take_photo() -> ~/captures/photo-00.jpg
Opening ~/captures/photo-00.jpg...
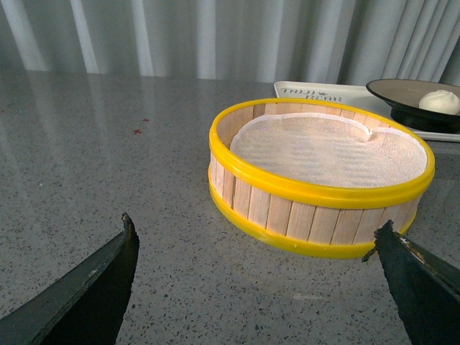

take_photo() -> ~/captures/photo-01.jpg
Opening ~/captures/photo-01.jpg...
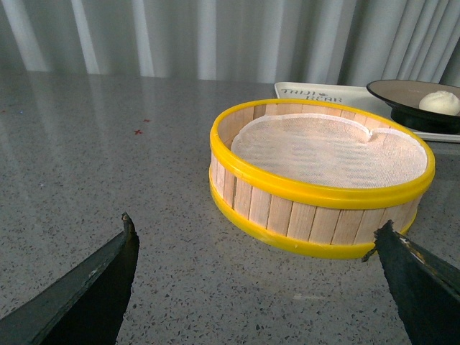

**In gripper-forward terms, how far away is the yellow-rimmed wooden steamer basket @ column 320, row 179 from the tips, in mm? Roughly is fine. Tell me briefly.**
171 millimetres more.

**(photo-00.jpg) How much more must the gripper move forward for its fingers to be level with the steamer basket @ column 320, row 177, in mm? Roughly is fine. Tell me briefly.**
About 174 millimetres, forward only.

